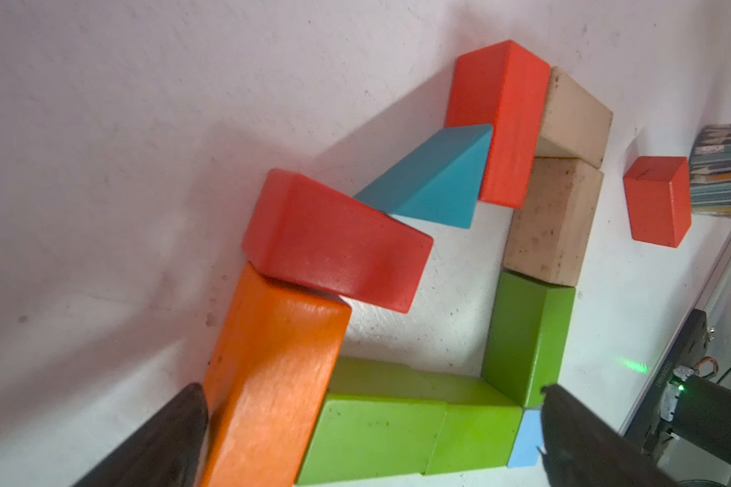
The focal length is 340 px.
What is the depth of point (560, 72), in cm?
14.9
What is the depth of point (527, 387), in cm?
17.2
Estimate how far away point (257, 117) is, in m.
0.112
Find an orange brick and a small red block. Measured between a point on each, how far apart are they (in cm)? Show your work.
Orange brick: at (285, 327), depth ≈ 9.7 cm
Small red block: at (498, 89), depth ≈ 13.2 cm
Difference in the image plane ≈ 10.7 cm
Depth difference = 13.2 - 9.7 = 3.5 cm
Total distance = √(difference in the image plane² + depth difference²) = √(10.7² + 3.5²) = 11.3 cm
